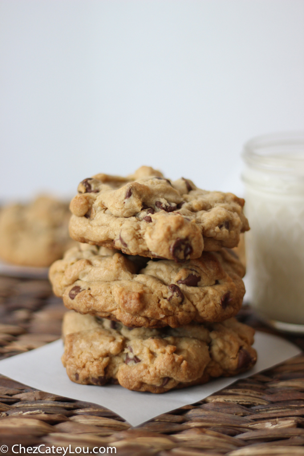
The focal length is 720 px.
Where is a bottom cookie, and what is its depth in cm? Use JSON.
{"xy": [154, 353], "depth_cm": 31.9}
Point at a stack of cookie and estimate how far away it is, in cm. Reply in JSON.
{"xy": [152, 284], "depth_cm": 31.6}
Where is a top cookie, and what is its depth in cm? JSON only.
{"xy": [155, 216], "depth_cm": 31.1}
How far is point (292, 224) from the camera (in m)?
0.387
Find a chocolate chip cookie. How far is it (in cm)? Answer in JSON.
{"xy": [149, 286], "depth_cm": 31.6}
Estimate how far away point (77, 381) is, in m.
0.330
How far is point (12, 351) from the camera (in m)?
0.372
